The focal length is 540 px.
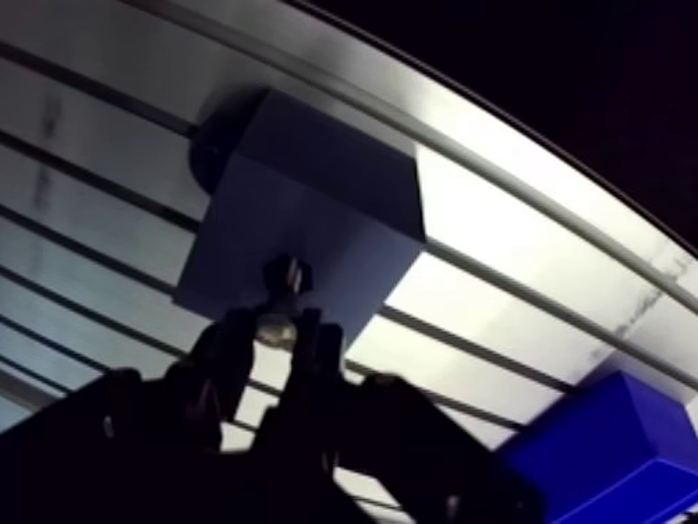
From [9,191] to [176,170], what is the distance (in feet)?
0.369

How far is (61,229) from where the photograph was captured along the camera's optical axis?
27.7 centimetres

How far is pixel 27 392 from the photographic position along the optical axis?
1.209ft

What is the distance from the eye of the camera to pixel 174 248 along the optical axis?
0.282m

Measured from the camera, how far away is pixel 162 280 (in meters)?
0.295

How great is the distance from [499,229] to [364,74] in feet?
0.339

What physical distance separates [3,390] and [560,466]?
0.431 meters

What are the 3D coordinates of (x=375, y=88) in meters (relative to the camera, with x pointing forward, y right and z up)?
(0.224, 0.011, 0.075)

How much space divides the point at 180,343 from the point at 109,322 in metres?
0.051

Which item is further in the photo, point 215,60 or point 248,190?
point 215,60

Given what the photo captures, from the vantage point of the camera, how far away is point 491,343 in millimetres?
310

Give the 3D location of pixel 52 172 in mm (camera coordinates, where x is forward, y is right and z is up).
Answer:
(255, -161, 49)

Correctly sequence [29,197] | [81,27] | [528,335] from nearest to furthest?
[81,27], [29,197], [528,335]

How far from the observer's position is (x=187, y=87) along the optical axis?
22.7cm

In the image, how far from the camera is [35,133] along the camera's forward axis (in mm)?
241

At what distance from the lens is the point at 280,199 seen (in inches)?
7.08

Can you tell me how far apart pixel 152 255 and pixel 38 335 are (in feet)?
0.457

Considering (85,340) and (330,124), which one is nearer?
(330,124)

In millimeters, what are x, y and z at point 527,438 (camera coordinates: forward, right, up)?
(364, 131, -130)

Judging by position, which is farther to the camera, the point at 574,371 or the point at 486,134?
the point at 574,371

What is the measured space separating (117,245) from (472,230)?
19.4 cm

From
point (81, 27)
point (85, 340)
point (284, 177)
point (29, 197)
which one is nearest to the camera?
point (284, 177)

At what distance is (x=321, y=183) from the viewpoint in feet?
0.601
